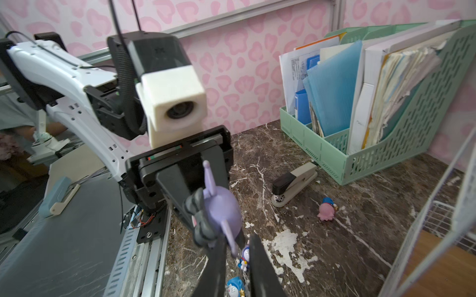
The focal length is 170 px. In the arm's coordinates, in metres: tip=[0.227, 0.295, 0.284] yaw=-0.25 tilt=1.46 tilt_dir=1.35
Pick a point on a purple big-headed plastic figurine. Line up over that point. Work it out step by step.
Purple big-headed plastic figurine: pixel (221, 208)
Going straight down, the gripper lands at: (238, 246)
Error right in the image ≈ -0.009 m
Error up in the image ≈ 0.018 m
Image right, in the arm's axes = (cos(yaw), sin(yaw)) = (cos(-0.25), sin(-0.25)) = (0.969, -0.247)
Image up, in the arm's axes = (-sin(yaw), cos(yaw)) = (0.247, 0.969)
Move = error right × image right + error up × image up = -0.009 × (0.969, -0.247) + 0.018 × (0.247, 0.969) = (-0.004, 0.020) m
Target = tip + move = (0.227, 0.295) + (-0.004, 0.020) = (0.223, 0.315) m
Distance to move = √((-0.004)² + 0.020²) = 0.02040 m
Lined up to begin with (within 0.02 m)? 0.02040 ≥ 0.02, so no
